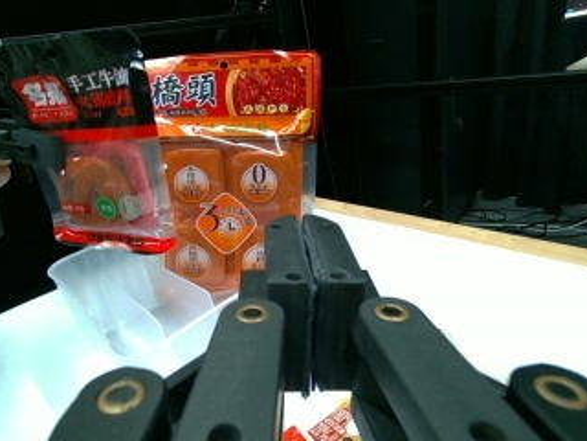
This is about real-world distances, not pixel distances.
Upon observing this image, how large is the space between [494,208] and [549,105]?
52.8 cm

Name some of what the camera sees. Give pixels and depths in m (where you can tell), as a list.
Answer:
- clear plastic tray (125, 300)
- sachet (232, 195): 0.396 m

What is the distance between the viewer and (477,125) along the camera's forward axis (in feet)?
6.39

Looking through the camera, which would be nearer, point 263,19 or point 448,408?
point 448,408

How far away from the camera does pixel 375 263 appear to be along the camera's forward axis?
0.46 metres

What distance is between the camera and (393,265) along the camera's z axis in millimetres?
450

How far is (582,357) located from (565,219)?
6.193ft

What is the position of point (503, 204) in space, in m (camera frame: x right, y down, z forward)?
(1.072, -0.080, 2.118)

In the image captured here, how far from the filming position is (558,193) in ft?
6.38

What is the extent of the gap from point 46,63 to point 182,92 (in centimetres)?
15.5

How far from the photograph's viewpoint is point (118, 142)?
0.25 meters

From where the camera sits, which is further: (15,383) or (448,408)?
(15,383)

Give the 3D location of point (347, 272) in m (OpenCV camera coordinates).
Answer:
(0.011, 0.010, 0.081)

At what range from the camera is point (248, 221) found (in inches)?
15.74

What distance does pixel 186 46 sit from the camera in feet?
4.30

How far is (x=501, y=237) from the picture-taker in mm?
502

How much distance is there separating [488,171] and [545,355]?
2.00 metres

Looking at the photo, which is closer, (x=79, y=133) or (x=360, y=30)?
(x=79, y=133)
